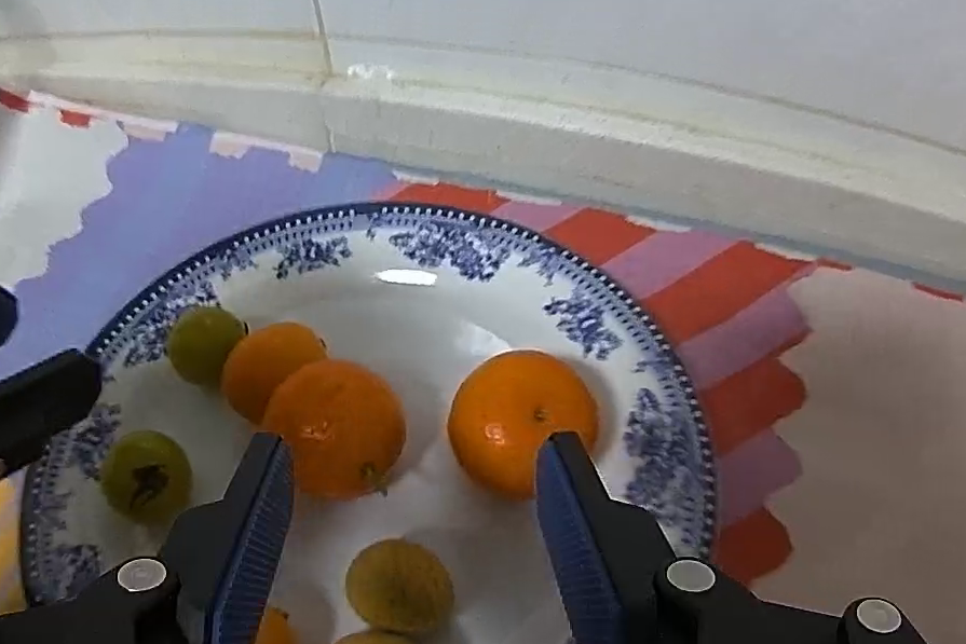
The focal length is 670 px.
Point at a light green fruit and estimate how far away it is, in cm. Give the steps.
Position in the image: (198, 344)
Endpoints: (183, 377), (221, 308)
Span in the image = √((221 − 183)² + (377 − 308)²) = 79 px
Physical span ≈ 2.7 cm
Depth = focal length × physical span ÷ span in the image = 670 × 2.7 ÷ 79 = 22.9 cm
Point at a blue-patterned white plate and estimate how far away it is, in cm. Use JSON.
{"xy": [419, 295], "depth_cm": 23.9}
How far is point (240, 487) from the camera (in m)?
0.097
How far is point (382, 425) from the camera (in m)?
0.178
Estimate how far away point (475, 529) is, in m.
0.180
